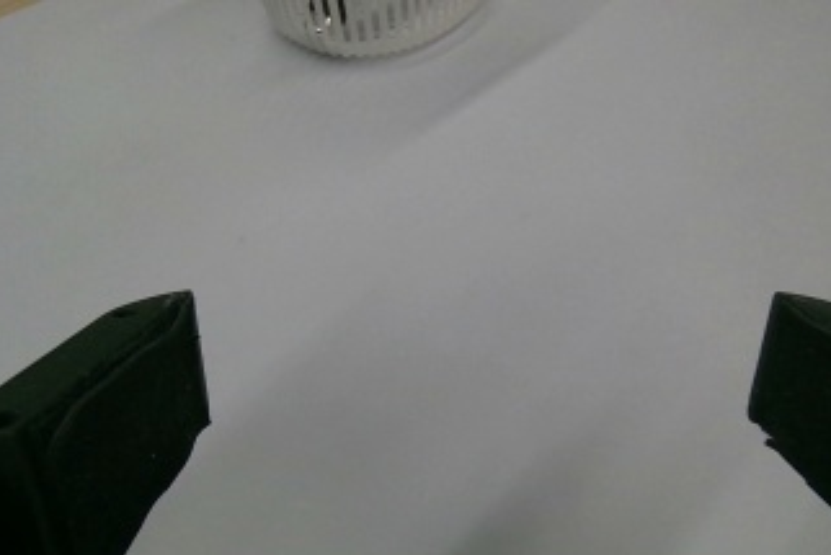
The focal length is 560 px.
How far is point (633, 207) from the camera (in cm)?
22.0
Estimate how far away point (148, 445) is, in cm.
7.6
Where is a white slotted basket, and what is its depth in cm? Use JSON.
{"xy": [341, 27], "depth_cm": 25.9}
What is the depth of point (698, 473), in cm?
16.2
